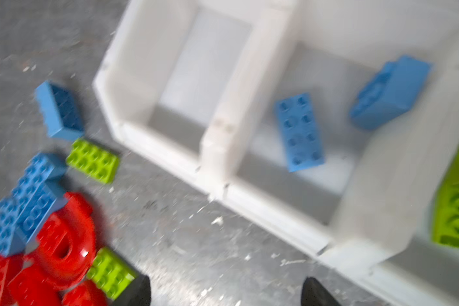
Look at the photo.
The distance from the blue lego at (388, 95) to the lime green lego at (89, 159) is 12 inches.
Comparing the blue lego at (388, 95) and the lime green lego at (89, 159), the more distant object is the lime green lego.
